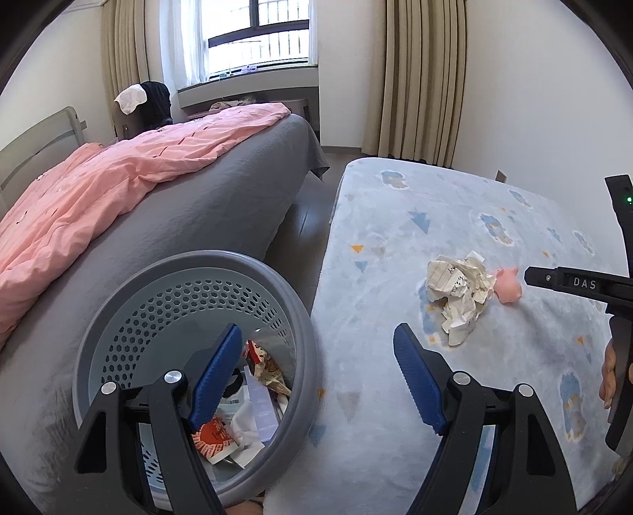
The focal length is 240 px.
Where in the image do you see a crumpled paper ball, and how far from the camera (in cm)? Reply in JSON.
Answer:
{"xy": [459, 289], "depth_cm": 19.3}

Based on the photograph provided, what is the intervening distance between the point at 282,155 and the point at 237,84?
1702 millimetres

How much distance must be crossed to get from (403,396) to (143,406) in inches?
6.75

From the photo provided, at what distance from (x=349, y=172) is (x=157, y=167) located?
376mm

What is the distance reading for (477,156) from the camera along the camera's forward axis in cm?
116.2

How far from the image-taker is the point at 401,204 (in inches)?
14.31

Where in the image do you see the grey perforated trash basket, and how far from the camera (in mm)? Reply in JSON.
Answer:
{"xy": [130, 301], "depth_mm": 234}

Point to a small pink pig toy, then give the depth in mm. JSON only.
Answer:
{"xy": [508, 285], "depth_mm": 210}

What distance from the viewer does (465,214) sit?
1.146 feet

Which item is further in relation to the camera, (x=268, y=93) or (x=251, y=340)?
(x=268, y=93)

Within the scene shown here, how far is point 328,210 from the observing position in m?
1.220

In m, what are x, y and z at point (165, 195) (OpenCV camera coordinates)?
(-0.274, -0.135, 0.363)

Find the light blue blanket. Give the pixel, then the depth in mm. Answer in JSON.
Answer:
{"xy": [434, 222], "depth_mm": 329}

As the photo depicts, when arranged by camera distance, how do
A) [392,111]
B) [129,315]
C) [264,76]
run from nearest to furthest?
1. [129,315]
2. [392,111]
3. [264,76]

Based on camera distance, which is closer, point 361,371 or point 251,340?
point 361,371

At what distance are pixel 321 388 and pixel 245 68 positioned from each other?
2.809 meters

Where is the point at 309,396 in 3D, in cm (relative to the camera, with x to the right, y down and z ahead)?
(-0.6, 8.5, 14.9)

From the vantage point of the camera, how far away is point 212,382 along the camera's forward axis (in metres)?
0.076

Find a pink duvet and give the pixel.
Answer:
[102, 190]

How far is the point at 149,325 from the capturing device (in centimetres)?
26.4

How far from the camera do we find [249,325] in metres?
0.314

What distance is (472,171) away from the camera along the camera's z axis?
1261mm
